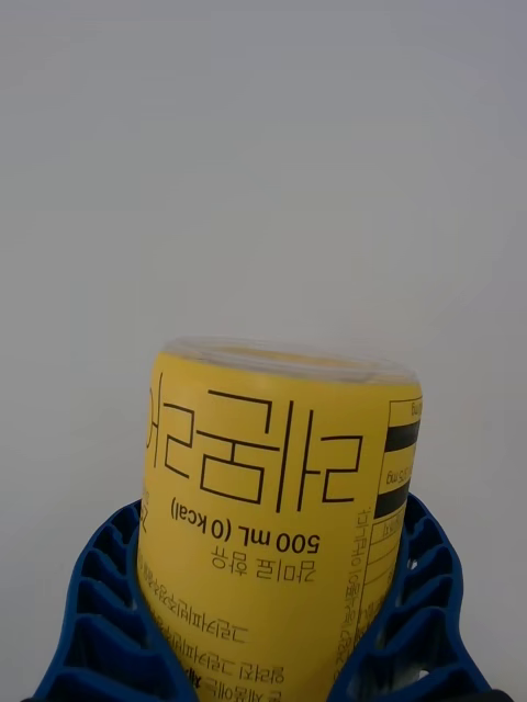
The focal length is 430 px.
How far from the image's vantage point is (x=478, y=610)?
0.756ft

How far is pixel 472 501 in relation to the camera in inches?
8.50

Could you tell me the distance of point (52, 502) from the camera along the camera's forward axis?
23.5 centimetres

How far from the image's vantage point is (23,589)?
0.26 meters

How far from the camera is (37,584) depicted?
0.827 feet

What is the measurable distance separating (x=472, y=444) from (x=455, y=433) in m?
0.01

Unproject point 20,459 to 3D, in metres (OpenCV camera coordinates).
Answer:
(-0.131, 0.058, 0.232)

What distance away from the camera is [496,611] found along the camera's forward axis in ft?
0.75

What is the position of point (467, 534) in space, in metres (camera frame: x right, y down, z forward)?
(0.106, 0.094, 0.220)

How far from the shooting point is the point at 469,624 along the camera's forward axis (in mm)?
234

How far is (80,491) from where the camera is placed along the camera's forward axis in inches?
9.12

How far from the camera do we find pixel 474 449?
212 millimetres

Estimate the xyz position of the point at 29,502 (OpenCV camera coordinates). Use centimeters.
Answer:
(-12.9, 8.4, 23.6)
